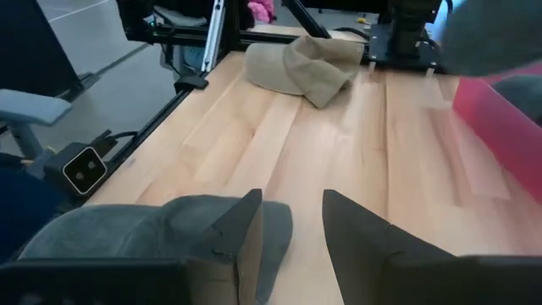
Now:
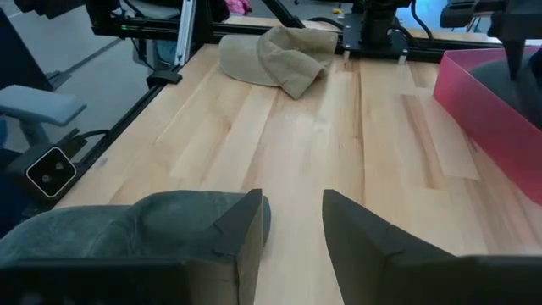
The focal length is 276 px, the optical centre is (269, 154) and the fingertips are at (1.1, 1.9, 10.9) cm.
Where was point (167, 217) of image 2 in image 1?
[193, 220]
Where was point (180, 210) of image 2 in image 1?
[206, 214]
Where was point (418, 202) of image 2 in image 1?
[444, 220]
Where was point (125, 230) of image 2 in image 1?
[153, 231]
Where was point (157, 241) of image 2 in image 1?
[181, 242]
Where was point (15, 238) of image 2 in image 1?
[51, 232]
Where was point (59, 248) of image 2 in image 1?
[92, 245]
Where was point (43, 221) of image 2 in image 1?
[76, 217]
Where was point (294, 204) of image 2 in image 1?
[315, 213]
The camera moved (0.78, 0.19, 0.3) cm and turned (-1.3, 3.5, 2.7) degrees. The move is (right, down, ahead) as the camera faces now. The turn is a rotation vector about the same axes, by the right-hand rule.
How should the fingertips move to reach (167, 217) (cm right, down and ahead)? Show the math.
In image 1: (193, 220)
Lens distortion: small, but there's too little parallax to triangulate reliably
Depth ~ 21.8 cm
Right of the camera = (x - centre x) * depth / focal length = (167 - 269) * 21.8 / 276 = -8.1 cm
Down from the camera = (y - centre y) * depth / focal length = (217 - 154) * 21.8 / 276 = 5.0 cm
From the fingertips = (right, down, depth) - fingertips = (-8.1, 5.0, 21.8) - (1.1, 1.9, 10.9) = (-9.2, 3.1, 10.9) cm
Between the fingers? no
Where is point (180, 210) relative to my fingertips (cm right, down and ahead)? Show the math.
In image 1: (206, 214)
Lens distortion: small
Corrected for the turn = (206, 214) rotated by (1.3, -3.5, -2.7) degrees = (191, 212)
Shift in x = 191 - 180 = 11 px
Pixels from centre = 191 - 269 = -78 px
Depth = (focal length * move right - pixels from centre * move ahead) / shift = (276 * 0.78 - (-78) * 0.3) / 11 = (215.28 - (-23.4)) / 11 = 238.68 / 11 = 21.7 cm
Right of the camera = (x - centre x) * depth / focal length = (180 - 269) * 21.7 / 276 = -7.0 cm
Down from the camera = (y - centre y) * depth / focal length = (210 - 154) * 21.7 / 276 = 4.4 cm
From the fingertips = (right, down, depth) - fingertips = (-7.0, 4.4, 21.7) - (1.1, 1.9, 10.9) = (-8.1, 2.5, 10.8) cm
Between the fingers? no
